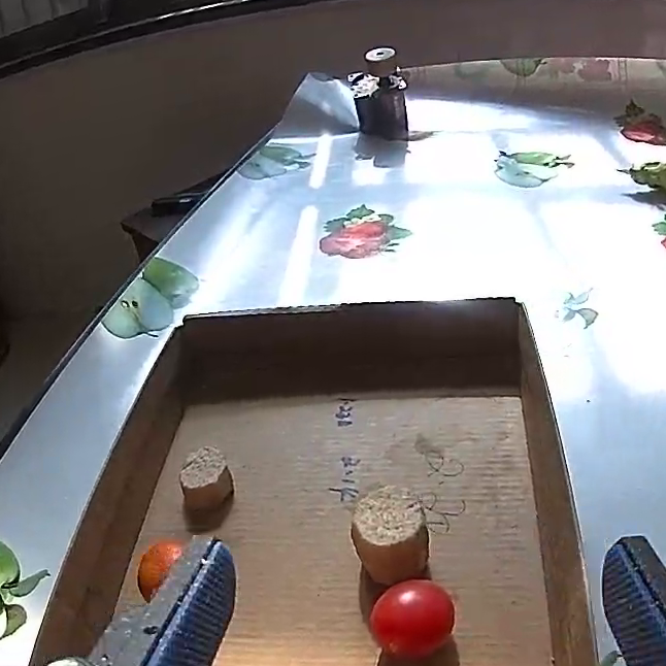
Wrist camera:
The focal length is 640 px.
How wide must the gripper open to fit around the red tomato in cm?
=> 3.0 centimetres.
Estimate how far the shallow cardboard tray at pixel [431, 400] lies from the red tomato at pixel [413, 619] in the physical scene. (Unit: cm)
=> 14.2 centimetres.
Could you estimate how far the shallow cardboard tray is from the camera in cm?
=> 33.5 centimetres.
